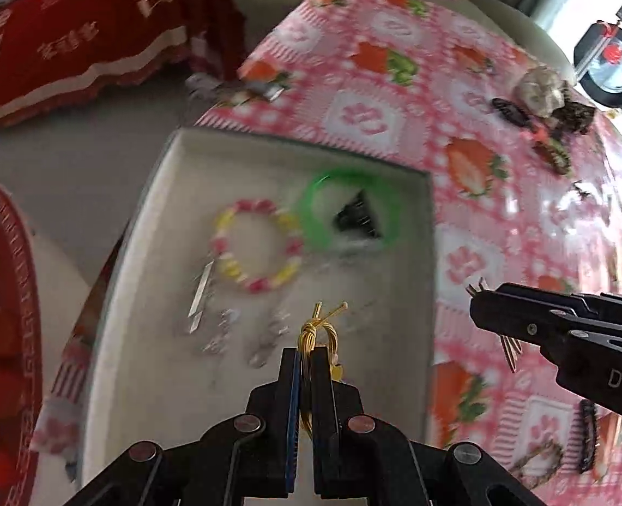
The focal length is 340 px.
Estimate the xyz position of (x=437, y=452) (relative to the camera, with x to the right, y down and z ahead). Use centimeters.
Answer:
(3.2, 4.9, 6.9)

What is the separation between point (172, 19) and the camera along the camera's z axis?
700mm

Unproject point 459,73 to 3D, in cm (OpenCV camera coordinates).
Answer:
(20.7, -25.2, 39.0)

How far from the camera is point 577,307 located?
12.5 cm

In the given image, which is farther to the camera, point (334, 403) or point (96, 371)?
point (96, 371)

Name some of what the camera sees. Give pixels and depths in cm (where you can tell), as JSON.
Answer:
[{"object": "red-covered sofa", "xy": [58, 6]}, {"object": "green bangle", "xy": [306, 209]}, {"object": "white box", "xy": [123, 290], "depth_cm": 19.8}, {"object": "pink-and-yellow bead bracelet", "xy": [257, 252]}, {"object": "yellow cord bracelet", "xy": [319, 334]}]

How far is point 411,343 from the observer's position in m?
0.225

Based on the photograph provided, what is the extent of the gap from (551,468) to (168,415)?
0.336 meters

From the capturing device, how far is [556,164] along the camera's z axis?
0.337m

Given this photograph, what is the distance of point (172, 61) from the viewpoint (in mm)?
826

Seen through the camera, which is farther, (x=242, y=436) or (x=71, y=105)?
(x=71, y=105)

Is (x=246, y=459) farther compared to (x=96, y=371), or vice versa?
(x=96, y=371)

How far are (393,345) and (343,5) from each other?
1.612 ft

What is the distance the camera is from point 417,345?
0.218 meters

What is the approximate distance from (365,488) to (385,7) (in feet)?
1.992

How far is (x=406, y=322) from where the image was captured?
0.235 metres

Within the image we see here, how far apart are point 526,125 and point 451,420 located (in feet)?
1.275

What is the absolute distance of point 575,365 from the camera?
7.6 cm
